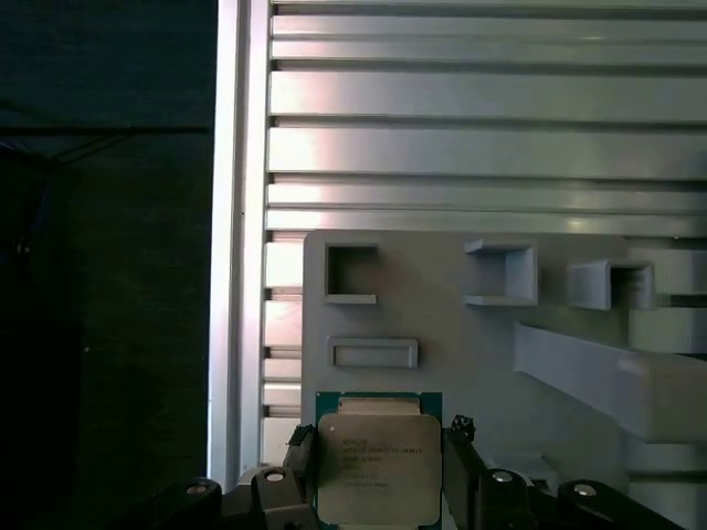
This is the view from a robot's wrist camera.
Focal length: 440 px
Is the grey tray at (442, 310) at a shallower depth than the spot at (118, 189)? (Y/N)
Y
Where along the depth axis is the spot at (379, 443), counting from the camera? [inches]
6.0 inches
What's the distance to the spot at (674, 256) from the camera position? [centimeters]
29.7 centimeters
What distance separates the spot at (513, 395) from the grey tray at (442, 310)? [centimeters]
7.4 centimeters
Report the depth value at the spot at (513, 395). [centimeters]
29.0 centimeters
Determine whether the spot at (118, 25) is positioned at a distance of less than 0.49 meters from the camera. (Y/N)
N
